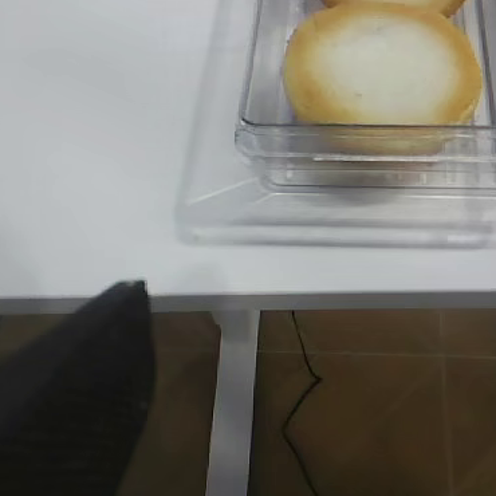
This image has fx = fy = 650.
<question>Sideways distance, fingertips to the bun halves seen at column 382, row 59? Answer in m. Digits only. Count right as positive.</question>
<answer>0.030</answer>
